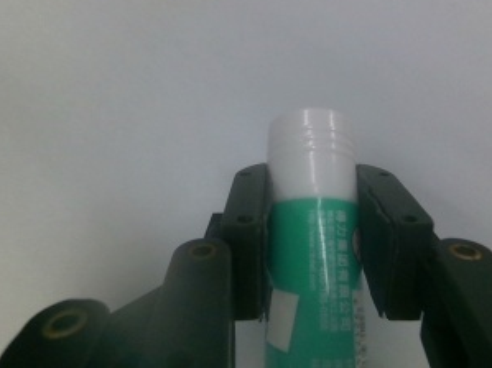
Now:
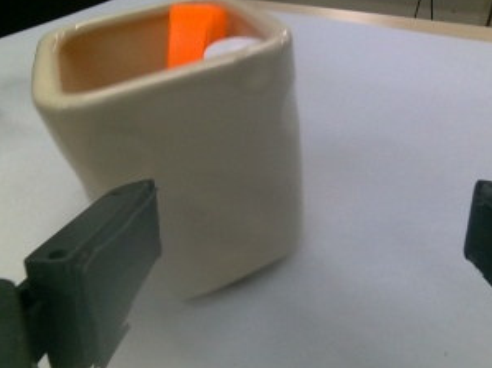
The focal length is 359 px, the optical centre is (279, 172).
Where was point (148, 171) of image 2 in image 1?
moved
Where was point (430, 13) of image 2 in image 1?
out of view
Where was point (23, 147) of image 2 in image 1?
out of view
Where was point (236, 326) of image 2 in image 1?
out of view
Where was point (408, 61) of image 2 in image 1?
out of view
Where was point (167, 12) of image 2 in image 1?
out of view
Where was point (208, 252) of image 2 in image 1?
out of view
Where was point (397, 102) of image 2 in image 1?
out of view
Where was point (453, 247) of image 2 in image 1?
out of view
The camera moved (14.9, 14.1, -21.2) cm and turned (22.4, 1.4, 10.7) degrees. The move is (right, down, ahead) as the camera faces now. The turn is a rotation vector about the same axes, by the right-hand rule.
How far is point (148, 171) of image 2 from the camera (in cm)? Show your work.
Match in image 1: it moved, so can't triangulate
Depth ≈ 11.1 cm
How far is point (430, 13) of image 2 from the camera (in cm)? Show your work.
Match in image 1: out of view, so can't triangulate
Depth ≈ 138.3 cm
